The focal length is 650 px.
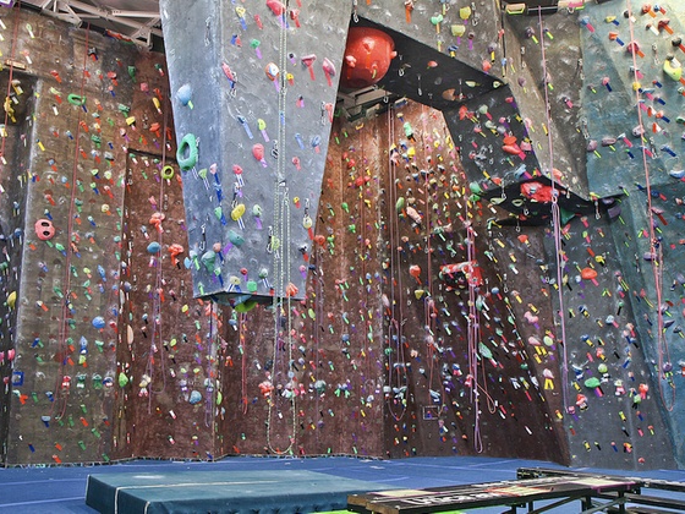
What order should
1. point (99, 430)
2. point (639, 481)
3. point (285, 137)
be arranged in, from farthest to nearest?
point (99, 430)
point (285, 137)
point (639, 481)

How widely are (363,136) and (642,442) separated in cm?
504

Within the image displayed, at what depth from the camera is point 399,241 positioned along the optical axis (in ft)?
27.6

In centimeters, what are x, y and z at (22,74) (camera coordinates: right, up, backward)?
(-328, 188, -657)

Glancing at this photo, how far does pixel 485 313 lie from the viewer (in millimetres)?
7625

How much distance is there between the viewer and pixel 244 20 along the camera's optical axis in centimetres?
394

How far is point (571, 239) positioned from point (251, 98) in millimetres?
4049

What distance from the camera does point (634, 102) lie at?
6160mm

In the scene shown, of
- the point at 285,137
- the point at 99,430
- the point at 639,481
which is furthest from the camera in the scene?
the point at 99,430

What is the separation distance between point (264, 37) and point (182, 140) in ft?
2.69

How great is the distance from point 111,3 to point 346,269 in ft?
14.1

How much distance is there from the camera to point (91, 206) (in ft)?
22.4

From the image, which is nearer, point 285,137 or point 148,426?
point 285,137

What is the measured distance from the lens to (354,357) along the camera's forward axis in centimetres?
852

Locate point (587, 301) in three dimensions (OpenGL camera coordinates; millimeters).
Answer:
(2424, -442, -6571)

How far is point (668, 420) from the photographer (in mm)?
6281

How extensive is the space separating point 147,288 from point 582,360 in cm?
469

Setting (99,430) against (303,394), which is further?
(303,394)

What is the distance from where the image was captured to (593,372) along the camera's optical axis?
642 cm

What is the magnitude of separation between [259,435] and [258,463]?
0.95 metres

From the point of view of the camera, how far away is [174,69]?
4189 millimetres

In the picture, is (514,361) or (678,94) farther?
(514,361)

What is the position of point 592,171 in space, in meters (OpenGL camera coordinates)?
(2.43, 0.83, -6.47)
